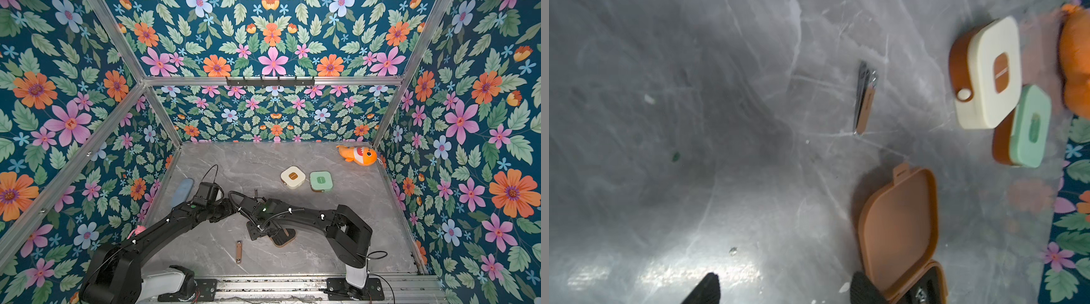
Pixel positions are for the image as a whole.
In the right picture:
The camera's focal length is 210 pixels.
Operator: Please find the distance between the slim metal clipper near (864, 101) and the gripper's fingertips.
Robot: 14.9 centimeters.
